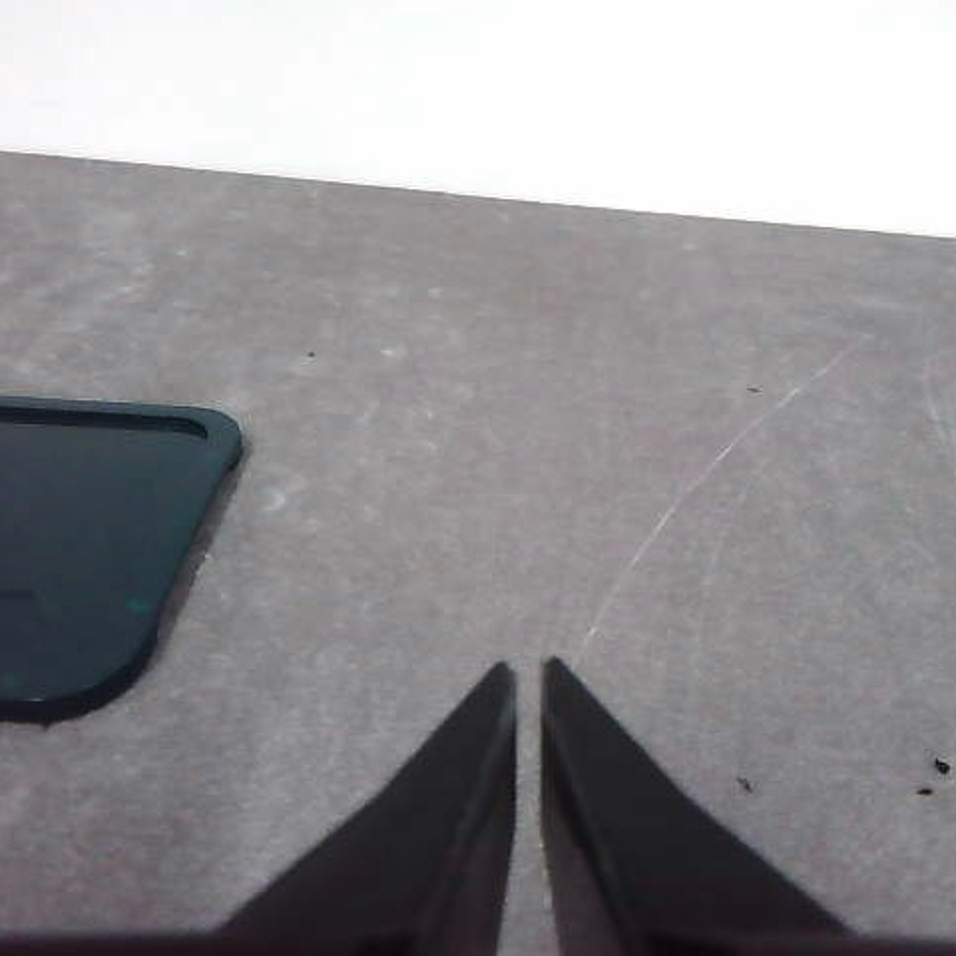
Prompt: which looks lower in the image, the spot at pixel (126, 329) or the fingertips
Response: the fingertips

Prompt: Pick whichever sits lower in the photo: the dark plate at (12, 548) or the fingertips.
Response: the fingertips

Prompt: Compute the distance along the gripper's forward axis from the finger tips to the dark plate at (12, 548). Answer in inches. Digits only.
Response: 6.7

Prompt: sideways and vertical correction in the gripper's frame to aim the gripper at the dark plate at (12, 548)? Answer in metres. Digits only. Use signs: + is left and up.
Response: [0.172, -0.060]

